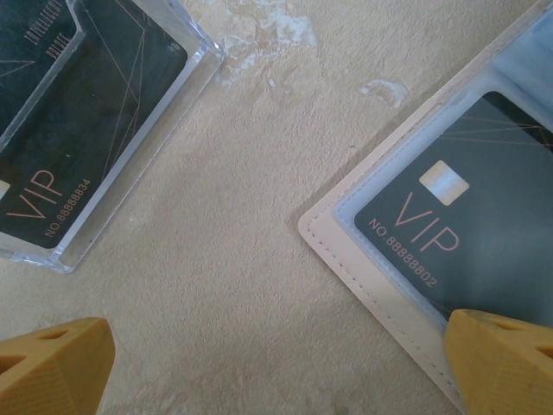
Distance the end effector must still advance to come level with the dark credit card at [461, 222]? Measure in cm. Approximately 1.7 cm.
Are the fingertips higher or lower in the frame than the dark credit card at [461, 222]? In the frame, the fingertips appear lower than the dark credit card at [461, 222].
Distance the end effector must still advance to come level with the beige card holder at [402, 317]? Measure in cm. Approximately 0.7 cm.
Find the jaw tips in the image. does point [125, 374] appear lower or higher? Point [125, 374] is lower in the image.
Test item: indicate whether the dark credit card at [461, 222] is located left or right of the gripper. Right!
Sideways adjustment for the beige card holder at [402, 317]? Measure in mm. For the beige card holder at [402, 317]: 38 mm right.
